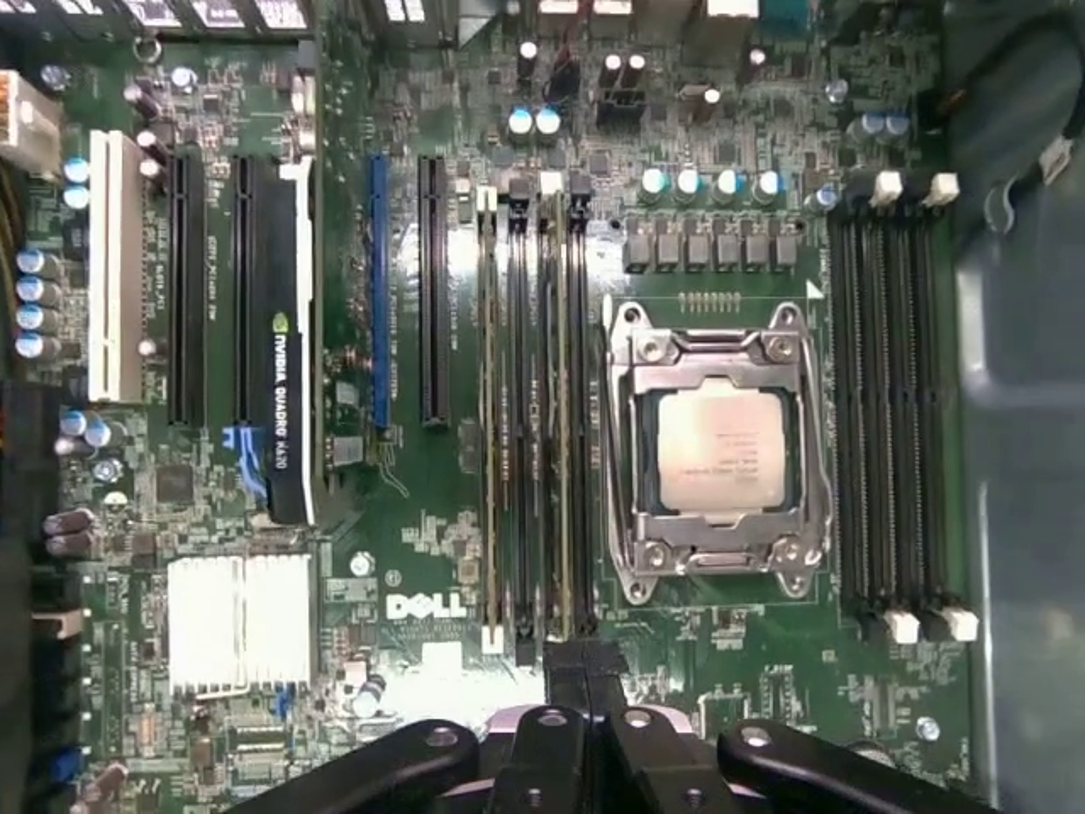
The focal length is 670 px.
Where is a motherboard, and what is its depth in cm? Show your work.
Location: (506, 340)
Opposite edges: (63, 415), (954, 383)
Apparent size = sqrt((954 - 63)**2 + (415 - 383)**2) = 892 px
Actual size ~ 30.2 cm
Depth = focal length * actual size / apparent size = 670 * 30.2 / 892 = 22.7 cm
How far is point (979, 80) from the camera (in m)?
0.222
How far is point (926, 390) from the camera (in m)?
0.235
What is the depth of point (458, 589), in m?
0.225
